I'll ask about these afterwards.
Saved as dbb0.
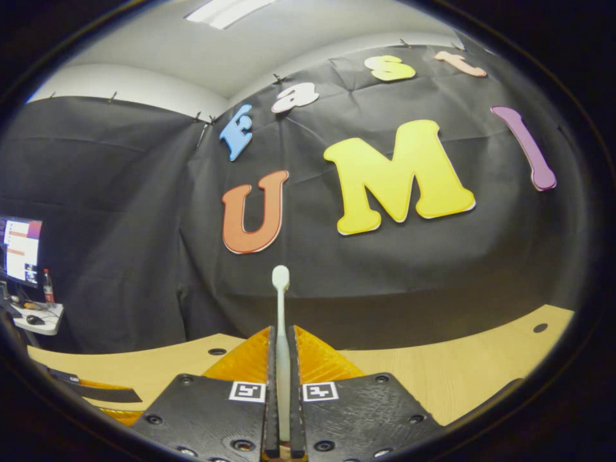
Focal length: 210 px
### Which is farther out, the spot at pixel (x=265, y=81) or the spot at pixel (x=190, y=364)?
spot at pixel (x=265, y=81)

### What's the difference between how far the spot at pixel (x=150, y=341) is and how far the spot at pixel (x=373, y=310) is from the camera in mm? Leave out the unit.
192

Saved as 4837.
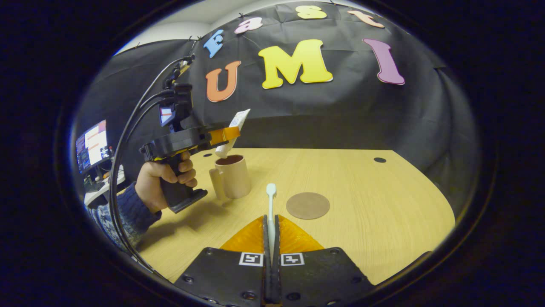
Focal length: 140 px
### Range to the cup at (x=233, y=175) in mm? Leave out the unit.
287

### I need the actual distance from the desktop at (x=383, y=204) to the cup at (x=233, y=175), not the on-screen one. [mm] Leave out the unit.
339

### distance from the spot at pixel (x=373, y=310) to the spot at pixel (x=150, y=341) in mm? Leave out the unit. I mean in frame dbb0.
985

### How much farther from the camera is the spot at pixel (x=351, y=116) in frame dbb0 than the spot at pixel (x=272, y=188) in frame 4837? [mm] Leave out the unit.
398

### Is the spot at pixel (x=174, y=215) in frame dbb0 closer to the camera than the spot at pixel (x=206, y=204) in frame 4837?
no

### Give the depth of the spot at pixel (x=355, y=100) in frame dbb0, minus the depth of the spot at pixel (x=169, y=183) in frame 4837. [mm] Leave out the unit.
427

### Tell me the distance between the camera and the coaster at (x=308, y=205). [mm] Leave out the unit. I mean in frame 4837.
258

